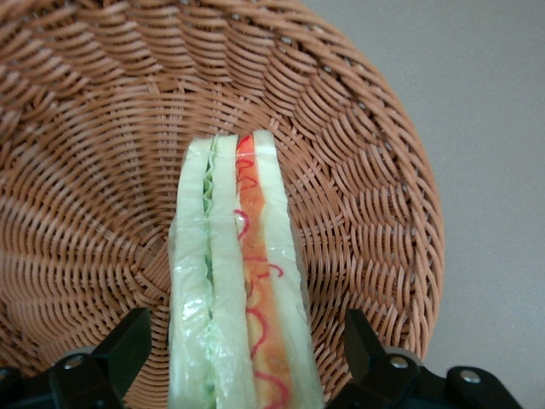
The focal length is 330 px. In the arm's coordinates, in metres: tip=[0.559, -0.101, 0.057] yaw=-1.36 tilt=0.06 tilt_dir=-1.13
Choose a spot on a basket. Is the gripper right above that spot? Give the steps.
Basket: at (358, 129)
Spot straight below the gripper: (250, 314)
Offset right in the image ≈ 0.056 m
Offset up in the image ≈ 0.090 m
Image right, in the arm's axes = (cos(yaw), sin(yaw)) = (cos(-1.36), sin(-1.36)) = (0.209, -0.978)
Image up, in the arm's axes = (-sin(yaw), cos(yaw)) = (0.978, 0.209)
Move = offset right × image right + offset up × image up = 0.056 × (0.209, -0.978) + 0.090 × (0.978, 0.209) = (0.100, -0.036) m
Target = tip + move = (0.559, -0.101) + (0.100, -0.036) = (0.659, -0.137) m
Distance to move = √(0.100² + (-0.036)²) = 0.106 m
Lined up (within 0.02 m)? 0.106 ≥ 0.02, so no
